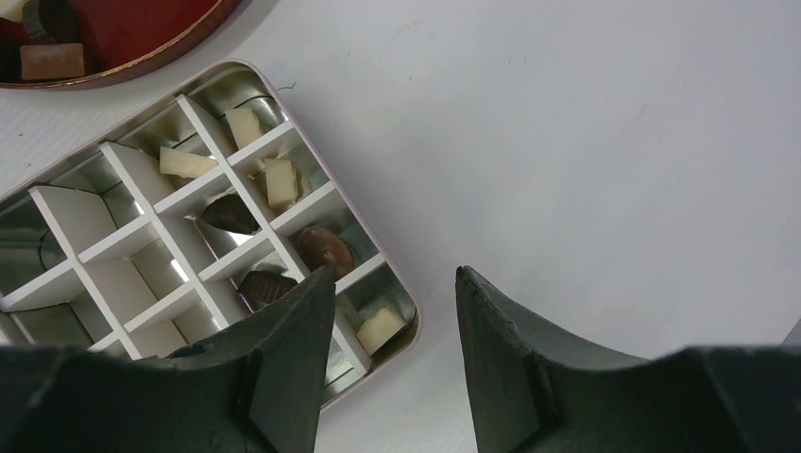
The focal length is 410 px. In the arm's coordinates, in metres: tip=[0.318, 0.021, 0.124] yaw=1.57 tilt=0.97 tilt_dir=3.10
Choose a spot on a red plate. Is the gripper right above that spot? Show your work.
Red plate: pixel (140, 33)
Spot straight below the gripper: (388, 270)
Offset right in the image ≈ -0.161 m
Offset up in the image ≈ 0.154 m
Image right, in the arm's axes = (cos(yaw), sin(yaw)) = (cos(1.57), sin(1.57)) = (0.001, 1.000)
Image up, in the arm's axes = (-sin(yaw), cos(yaw)) = (-1.000, 0.001)
Move = offset right × image right + offset up × image up = -0.161 × (0.001, 1.000) + 0.154 × (-1.000, 0.001) = (-0.154, -0.161) m
Target = tip + move = (0.318, 0.021) + (-0.154, -0.161) = (0.164, -0.140) m
Length of the move = √((-0.154)² + (-0.161)²) = 0.223 m
Lined up (within 0.02 m)? 0.223 ≥ 0.02, so no
